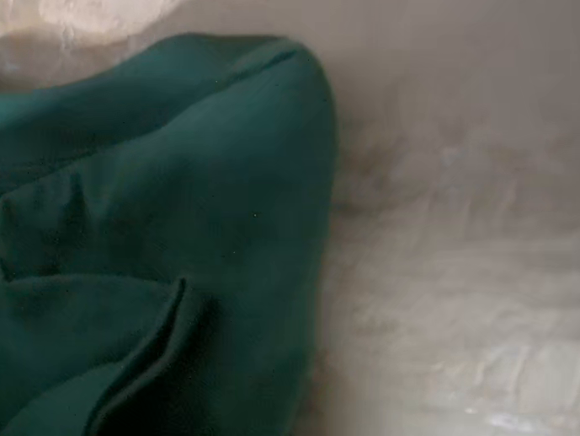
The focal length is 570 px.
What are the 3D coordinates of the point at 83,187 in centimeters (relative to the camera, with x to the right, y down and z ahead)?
(-6.1, -0.8, 16.3)

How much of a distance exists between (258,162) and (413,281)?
0.042m

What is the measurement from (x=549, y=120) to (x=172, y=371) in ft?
0.314

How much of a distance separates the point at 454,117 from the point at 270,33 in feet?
0.150

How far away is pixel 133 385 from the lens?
144mm

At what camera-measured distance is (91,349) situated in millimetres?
163

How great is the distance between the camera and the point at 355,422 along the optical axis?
6.13 inches

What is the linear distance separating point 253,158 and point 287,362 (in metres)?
0.047

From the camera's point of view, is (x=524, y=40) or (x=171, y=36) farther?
(x=171, y=36)

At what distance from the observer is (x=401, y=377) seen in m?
0.150

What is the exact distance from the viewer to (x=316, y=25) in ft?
0.479

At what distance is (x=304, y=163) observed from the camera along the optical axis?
0.467ft

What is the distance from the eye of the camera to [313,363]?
156 mm

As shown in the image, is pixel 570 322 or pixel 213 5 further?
pixel 213 5

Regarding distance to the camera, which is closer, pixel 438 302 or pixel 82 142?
pixel 438 302

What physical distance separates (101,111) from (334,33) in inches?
2.57

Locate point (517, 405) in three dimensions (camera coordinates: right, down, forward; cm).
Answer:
(4.2, 3.5, 14.1)

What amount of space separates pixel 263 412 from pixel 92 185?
0.244 ft

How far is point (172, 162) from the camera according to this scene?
14.8cm

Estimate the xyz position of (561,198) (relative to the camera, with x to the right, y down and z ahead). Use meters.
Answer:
(0.047, -0.004, 0.132)

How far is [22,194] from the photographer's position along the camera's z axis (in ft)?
0.568
